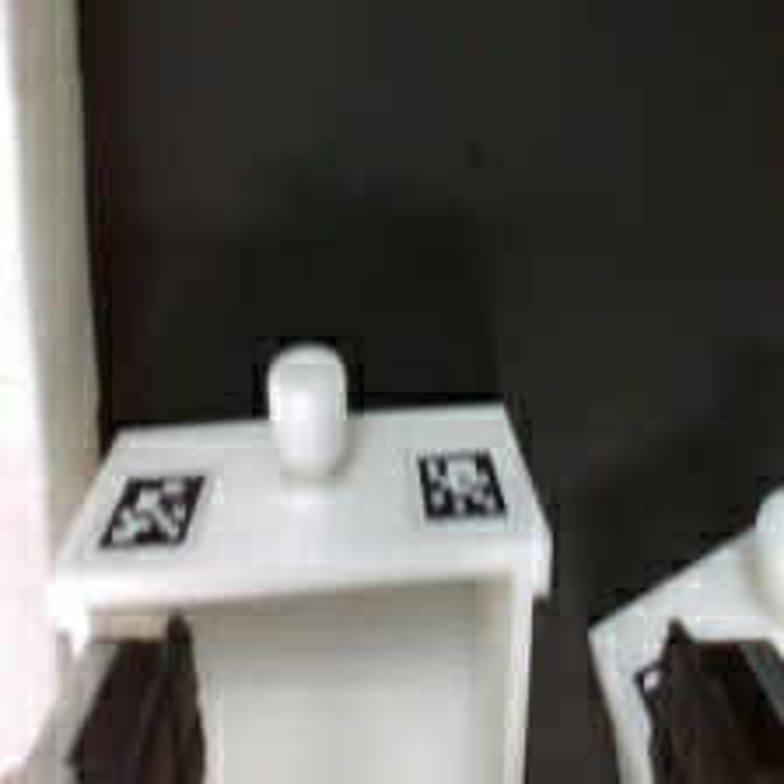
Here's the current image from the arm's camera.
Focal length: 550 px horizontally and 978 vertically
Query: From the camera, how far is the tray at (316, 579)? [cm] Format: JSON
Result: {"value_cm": 12.6}
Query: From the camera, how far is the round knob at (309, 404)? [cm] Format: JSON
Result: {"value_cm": 13.3}
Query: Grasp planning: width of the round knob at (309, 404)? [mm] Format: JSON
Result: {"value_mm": 18}
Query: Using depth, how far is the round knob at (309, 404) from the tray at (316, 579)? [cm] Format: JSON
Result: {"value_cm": 2.3}
